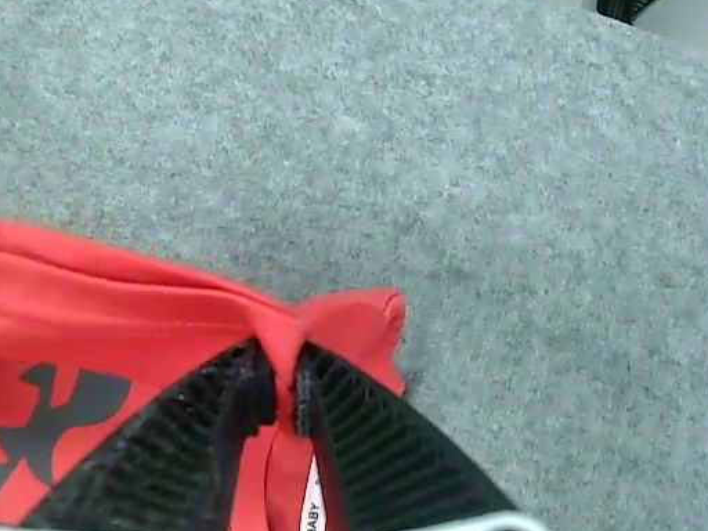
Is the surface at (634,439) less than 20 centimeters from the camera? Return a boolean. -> False
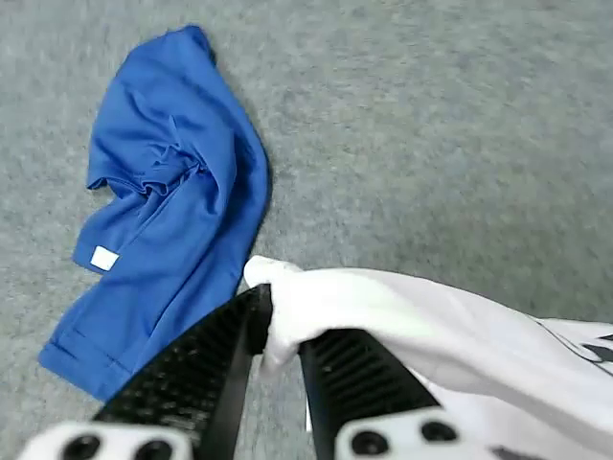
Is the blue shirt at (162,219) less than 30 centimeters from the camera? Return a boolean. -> False
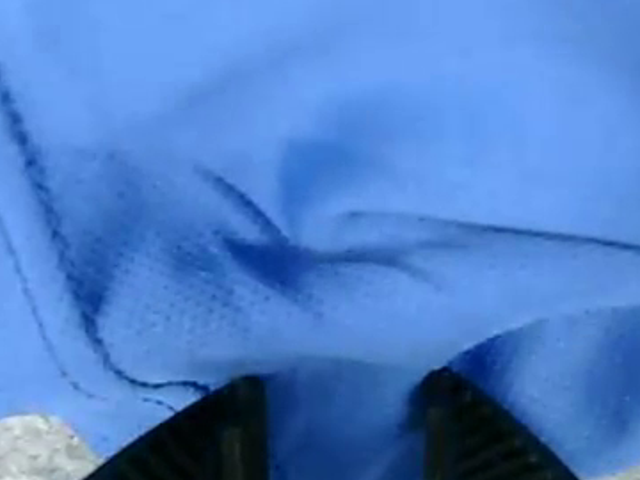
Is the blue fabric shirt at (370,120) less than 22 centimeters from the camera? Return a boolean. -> True
